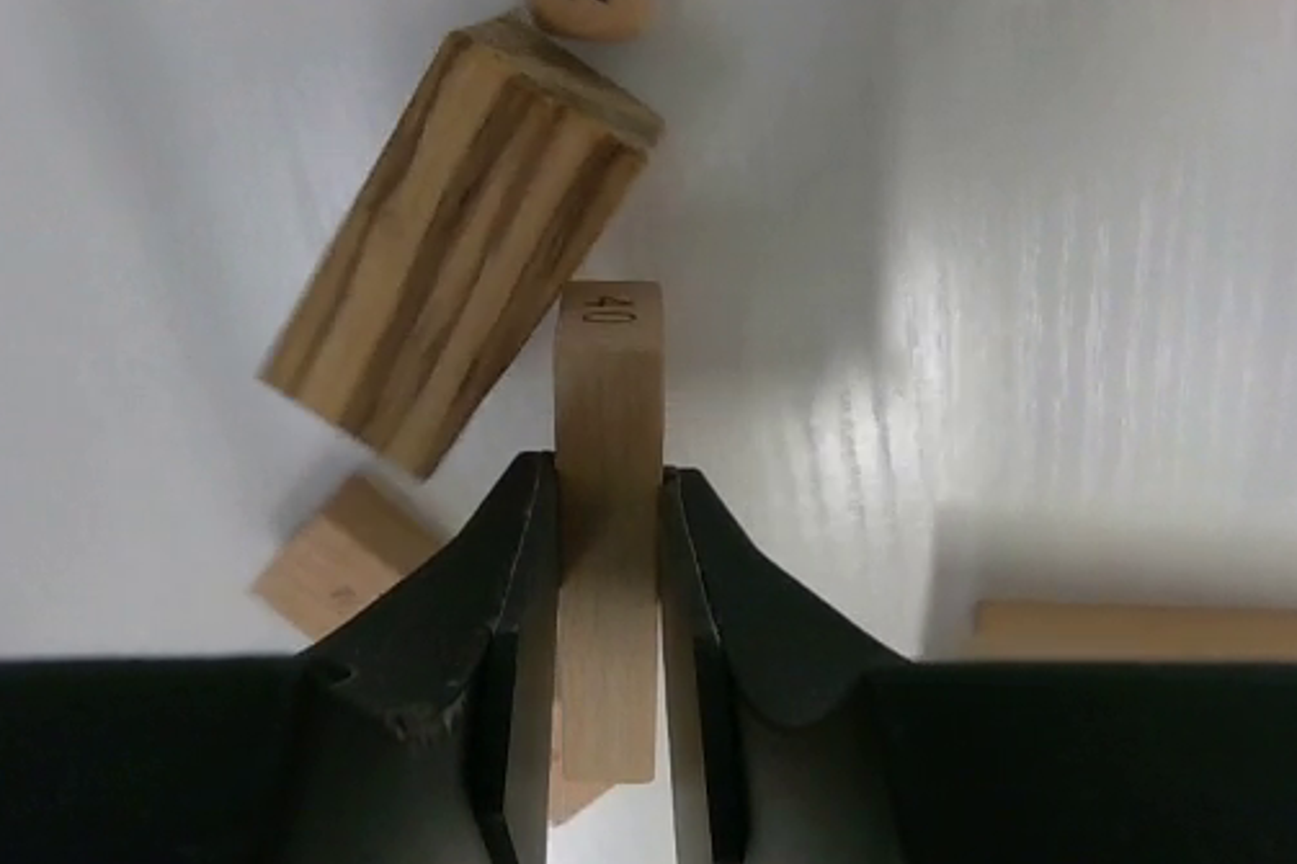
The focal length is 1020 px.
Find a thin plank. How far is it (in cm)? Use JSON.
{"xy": [609, 362], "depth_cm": 12.8}
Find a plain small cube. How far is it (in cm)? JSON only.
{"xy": [351, 555], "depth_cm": 17.5}
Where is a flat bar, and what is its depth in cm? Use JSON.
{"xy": [1197, 633], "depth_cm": 16.8}
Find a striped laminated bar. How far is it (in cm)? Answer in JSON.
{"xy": [462, 246], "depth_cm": 13.4}
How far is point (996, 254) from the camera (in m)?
0.15
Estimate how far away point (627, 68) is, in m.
0.15
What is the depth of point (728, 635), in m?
0.08
